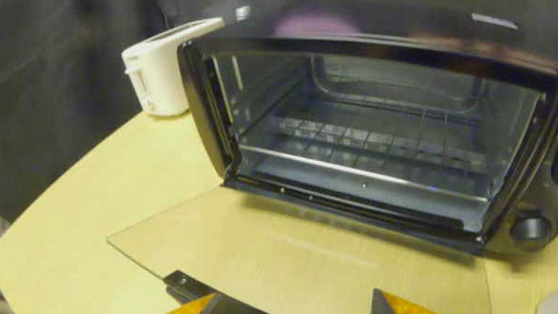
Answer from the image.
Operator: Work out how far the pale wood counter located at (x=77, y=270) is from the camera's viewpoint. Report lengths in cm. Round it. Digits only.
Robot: 31
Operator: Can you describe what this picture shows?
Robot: A black toaster oven with its glass door open sits on a pale yellowish table, with a small white appliance beside it and the gripper's tips at the bottom edge.
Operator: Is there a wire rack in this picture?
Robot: Yes, there is.
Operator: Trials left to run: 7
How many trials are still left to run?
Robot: There are 7 trials left to run.
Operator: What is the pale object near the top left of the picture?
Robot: It looks like a white toaster.
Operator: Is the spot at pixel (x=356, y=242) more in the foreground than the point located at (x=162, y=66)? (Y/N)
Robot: Y
